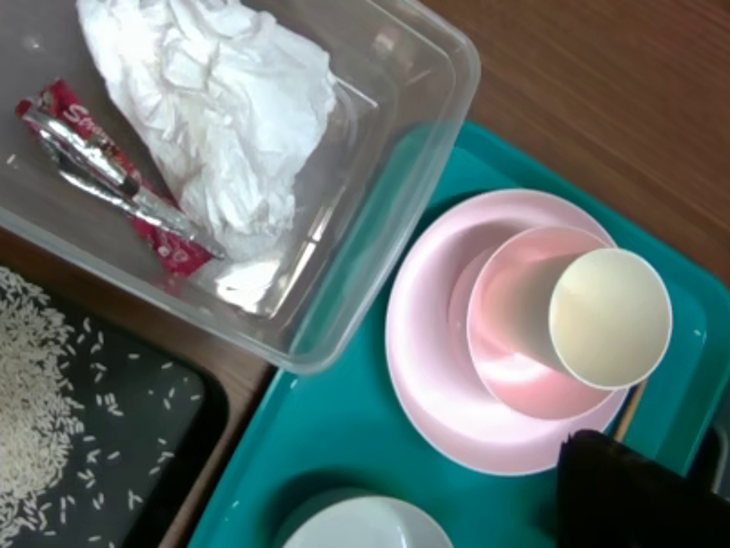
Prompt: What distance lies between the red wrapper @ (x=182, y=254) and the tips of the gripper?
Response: about 25.6 cm

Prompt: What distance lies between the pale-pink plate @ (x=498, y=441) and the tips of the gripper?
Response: about 34.8 cm

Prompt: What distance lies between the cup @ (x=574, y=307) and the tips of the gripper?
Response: about 28.2 cm

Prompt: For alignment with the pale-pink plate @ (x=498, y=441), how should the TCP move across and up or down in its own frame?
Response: 14.6 cm right, then 22.0 cm down

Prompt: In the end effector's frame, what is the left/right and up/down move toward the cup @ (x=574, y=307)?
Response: 16.3 cm right, then 10.2 cm down

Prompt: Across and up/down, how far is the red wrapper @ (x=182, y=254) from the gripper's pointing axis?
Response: 5.7 cm left, then 8.4 cm down

